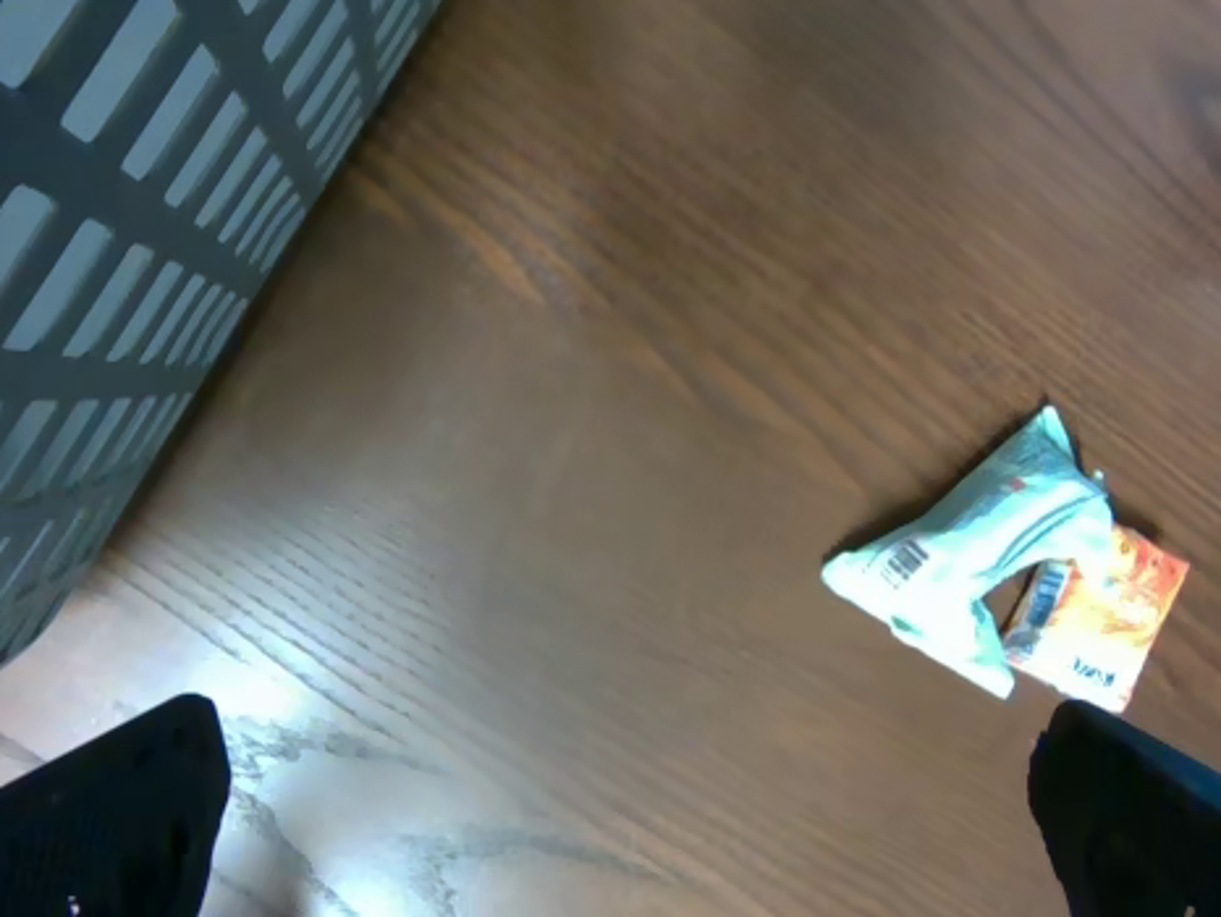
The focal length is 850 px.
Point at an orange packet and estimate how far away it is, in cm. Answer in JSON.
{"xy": [1086, 619], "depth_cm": 36.2}
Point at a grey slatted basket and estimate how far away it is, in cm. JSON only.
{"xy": [22, 289], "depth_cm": 14.6}
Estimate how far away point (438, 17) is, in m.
0.342
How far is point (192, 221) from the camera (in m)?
0.202
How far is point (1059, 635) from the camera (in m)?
0.363
